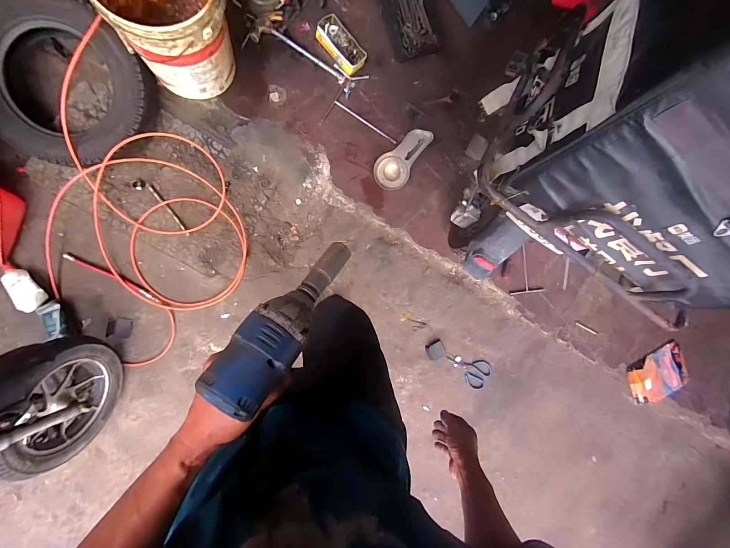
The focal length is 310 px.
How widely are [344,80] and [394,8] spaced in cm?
34.3

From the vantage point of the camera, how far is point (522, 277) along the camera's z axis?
1.28m

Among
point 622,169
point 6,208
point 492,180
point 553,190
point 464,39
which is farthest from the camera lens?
point 464,39

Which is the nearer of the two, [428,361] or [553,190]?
[553,190]

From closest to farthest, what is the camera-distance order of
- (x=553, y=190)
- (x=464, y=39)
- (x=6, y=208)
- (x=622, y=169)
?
(x=622, y=169), (x=553, y=190), (x=6, y=208), (x=464, y=39)

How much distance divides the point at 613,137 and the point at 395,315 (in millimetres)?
980

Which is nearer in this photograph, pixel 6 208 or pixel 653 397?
pixel 6 208

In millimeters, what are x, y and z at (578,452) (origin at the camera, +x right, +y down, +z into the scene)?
(1007, 839, 1465)

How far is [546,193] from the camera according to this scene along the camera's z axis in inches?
18.95

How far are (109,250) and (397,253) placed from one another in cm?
106.3

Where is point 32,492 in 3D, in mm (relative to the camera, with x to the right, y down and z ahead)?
(-1212, 796, 1137)

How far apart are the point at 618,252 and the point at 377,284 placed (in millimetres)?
830

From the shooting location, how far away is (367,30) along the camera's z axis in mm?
1183

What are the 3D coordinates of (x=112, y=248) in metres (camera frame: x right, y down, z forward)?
(-0.913, -0.092, 1.128)

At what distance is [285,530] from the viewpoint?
270 millimetres

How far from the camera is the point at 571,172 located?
43.5 cm

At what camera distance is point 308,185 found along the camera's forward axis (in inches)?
47.35

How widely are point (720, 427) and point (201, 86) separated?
8.173ft

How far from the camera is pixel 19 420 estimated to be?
784mm

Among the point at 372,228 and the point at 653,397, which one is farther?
the point at 653,397

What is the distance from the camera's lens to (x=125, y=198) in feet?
3.63

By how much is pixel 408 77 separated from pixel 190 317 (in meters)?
1.29

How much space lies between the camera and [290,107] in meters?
1.16
